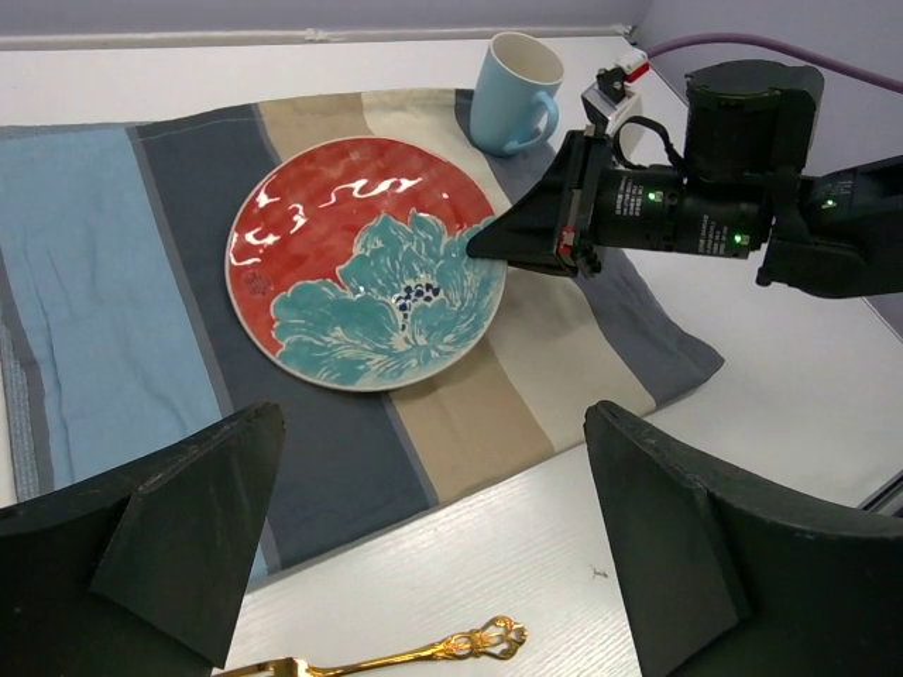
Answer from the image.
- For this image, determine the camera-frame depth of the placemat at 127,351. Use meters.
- 0.373 meters
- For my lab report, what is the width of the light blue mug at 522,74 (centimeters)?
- 8.7 centimeters
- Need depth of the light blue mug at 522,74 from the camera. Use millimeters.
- 562 millimeters
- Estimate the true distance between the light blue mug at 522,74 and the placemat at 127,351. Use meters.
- 0.448 meters
